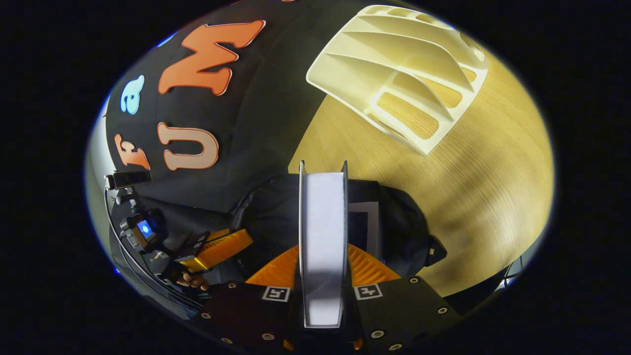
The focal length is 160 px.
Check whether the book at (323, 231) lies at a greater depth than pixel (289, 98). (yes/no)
No.
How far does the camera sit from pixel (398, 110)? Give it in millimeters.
About 260 mm.
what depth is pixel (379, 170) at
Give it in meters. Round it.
About 0.30 m.
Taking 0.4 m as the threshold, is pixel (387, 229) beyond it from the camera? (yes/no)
No.
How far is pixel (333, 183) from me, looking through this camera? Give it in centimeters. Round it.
About 12 cm.
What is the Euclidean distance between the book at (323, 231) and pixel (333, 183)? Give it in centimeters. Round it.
About 4 cm.
